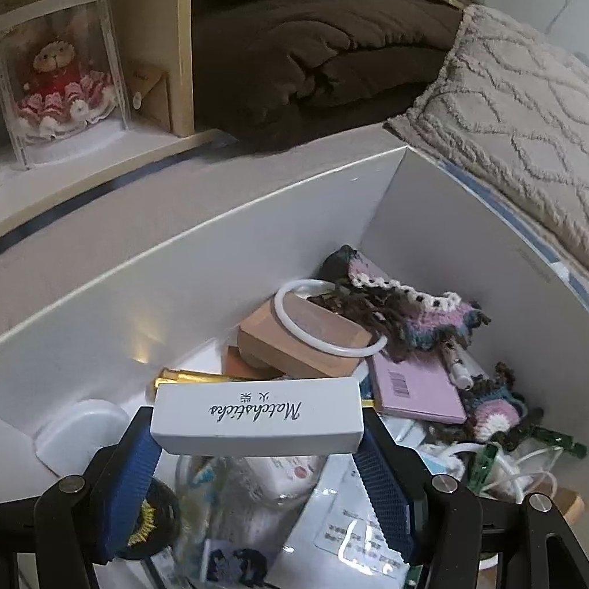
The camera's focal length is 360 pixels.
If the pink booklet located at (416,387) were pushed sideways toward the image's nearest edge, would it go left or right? right
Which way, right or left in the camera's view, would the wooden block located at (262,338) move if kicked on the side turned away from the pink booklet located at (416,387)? right
